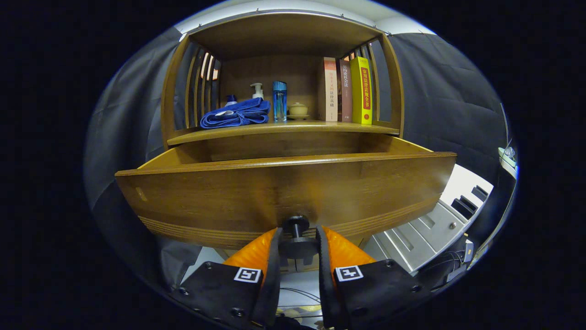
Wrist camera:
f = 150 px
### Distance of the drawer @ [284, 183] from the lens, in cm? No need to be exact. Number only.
13

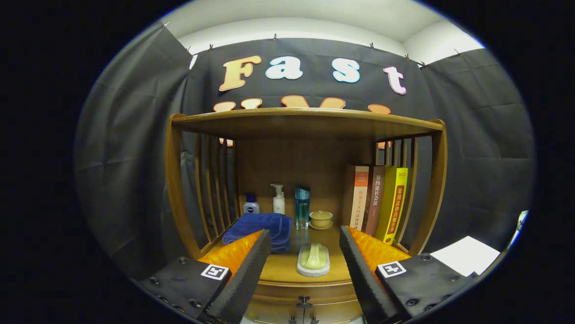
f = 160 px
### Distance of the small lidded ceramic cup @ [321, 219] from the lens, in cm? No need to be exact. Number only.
51

